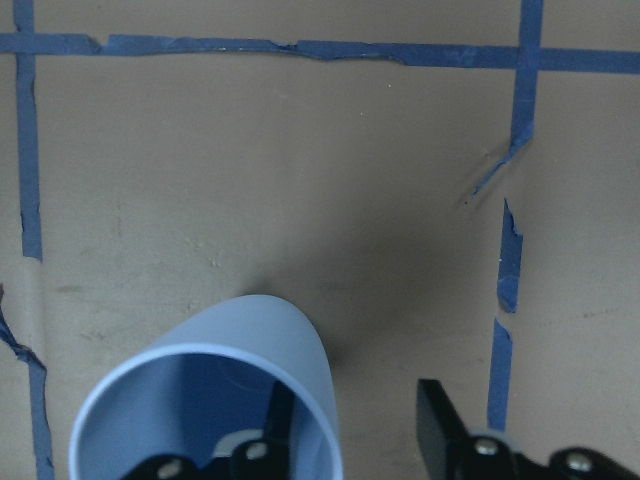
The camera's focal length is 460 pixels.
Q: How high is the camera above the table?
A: about 22.1 centimetres
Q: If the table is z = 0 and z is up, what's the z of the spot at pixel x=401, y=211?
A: about 0.0 centimetres
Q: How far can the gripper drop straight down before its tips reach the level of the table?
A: about 7.1 centimetres
